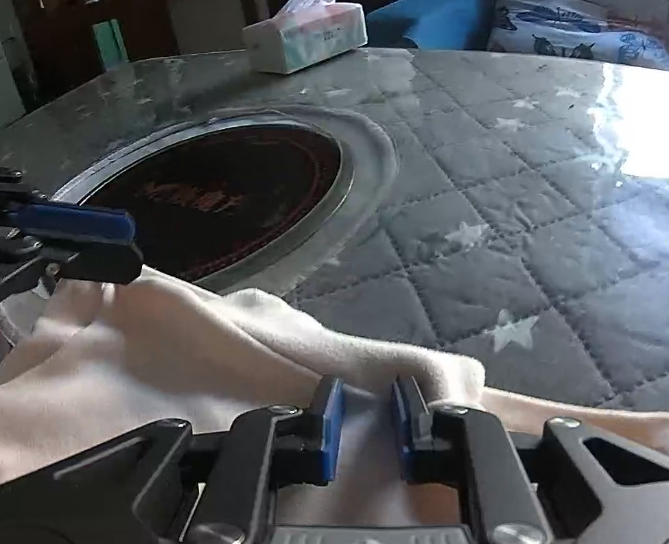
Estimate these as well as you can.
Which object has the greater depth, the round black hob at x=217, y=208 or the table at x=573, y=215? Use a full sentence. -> Of the round black hob at x=217, y=208 and the table at x=573, y=215, the one sitting further away is the round black hob.
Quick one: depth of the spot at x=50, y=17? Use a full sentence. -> Along the camera's viewing axis, the spot at x=50, y=17 is 132.8 inches out.
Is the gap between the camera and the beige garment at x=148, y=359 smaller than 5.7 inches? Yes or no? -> no
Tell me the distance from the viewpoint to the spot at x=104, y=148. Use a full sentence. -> The depth of the spot at x=104, y=148 is 19.2 inches.
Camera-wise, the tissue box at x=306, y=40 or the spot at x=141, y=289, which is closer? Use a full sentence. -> Between the tissue box at x=306, y=40 and the spot at x=141, y=289, the one closer to the camera is the spot at x=141, y=289.
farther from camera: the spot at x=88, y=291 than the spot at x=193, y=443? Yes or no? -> yes
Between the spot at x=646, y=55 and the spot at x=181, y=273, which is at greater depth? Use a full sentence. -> Between the spot at x=646, y=55 and the spot at x=181, y=273, the greater distance from the camera belongs to the spot at x=646, y=55.
